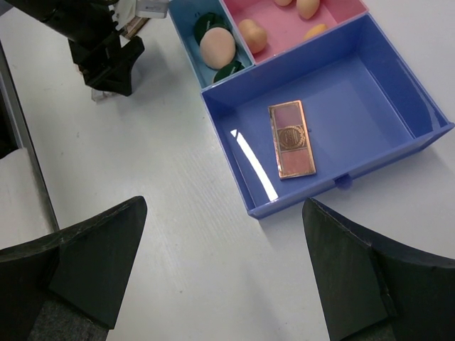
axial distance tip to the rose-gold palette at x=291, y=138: 188 mm
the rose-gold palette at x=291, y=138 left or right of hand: right
